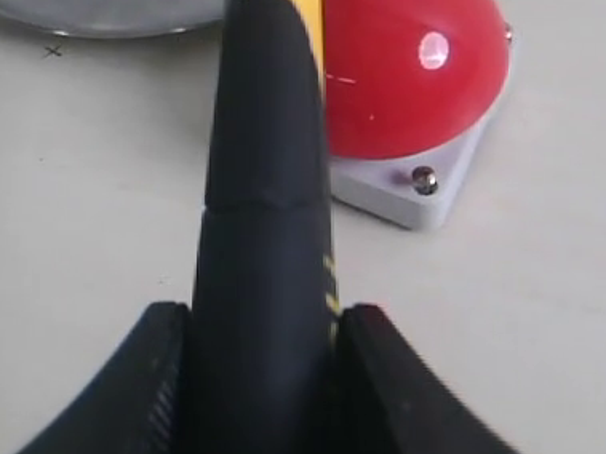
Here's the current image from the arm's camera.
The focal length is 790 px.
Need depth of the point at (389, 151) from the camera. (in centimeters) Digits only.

25.5

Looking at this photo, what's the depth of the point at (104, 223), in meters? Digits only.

0.301

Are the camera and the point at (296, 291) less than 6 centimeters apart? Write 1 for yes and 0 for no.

0

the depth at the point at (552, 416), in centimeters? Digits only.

25.2

